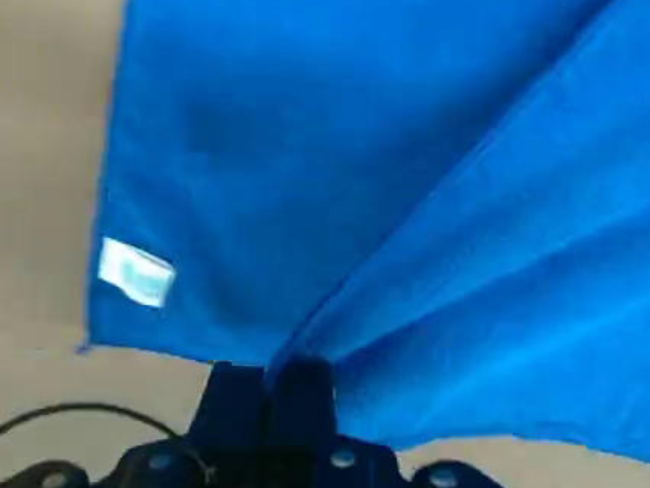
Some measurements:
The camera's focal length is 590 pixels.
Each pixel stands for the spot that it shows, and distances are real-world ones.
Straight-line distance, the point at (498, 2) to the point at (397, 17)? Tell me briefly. 3.9 centimeters
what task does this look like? folding or moving a cloth
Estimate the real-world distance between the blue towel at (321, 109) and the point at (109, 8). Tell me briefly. Roughly 9.3 centimeters.
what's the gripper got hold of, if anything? a blue cloth
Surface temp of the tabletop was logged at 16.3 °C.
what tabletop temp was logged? The tabletop was logged at 16.3 °C.
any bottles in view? No, there's no bottle in view.
